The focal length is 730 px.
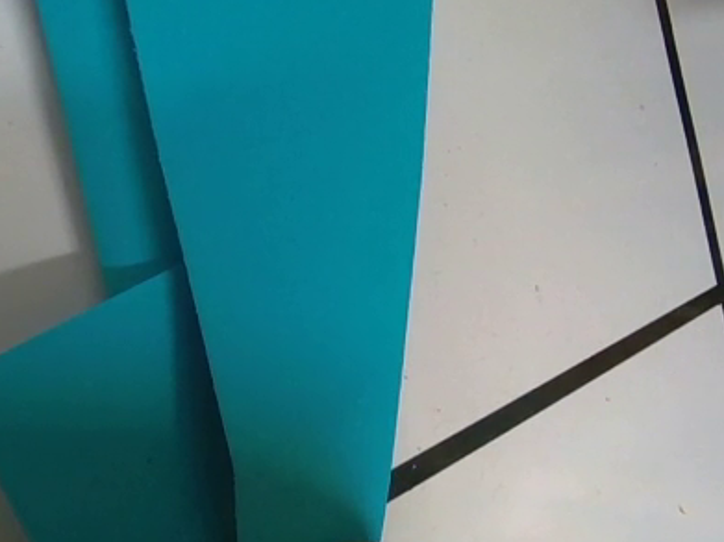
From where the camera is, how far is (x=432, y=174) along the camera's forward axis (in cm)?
10.9

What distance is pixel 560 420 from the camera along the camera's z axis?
0.120 m

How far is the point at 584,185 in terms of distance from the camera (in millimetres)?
129

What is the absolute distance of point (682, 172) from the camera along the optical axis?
5.78 inches

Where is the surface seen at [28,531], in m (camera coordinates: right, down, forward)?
(-0.033, 0.026, 0.071)

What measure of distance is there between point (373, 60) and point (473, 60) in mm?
28

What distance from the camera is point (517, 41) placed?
0.400ft

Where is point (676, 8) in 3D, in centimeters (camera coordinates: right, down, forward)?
(6.4, -5.3, 15.1)

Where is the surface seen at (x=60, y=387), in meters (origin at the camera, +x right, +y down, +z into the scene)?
(-0.030, 0.012, 0.071)

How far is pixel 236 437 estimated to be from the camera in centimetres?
8.0

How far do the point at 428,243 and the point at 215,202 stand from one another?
0.121ft

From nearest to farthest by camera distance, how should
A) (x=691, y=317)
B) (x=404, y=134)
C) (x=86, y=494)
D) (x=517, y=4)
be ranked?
(x=86, y=494), (x=404, y=134), (x=517, y=4), (x=691, y=317)

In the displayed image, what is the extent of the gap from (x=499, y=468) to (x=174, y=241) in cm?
6.2

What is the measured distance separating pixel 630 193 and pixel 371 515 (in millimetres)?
81

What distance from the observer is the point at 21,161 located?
0.077m

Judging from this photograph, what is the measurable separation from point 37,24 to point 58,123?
0.010 meters

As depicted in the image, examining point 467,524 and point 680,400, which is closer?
point 467,524

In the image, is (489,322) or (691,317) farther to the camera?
(691,317)

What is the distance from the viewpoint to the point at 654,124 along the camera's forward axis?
0.143m

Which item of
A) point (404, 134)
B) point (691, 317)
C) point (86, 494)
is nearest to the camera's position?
point (86, 494)

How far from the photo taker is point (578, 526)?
120mm

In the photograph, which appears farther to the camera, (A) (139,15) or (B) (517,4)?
(B) (517,4)

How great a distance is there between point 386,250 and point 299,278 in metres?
0.013
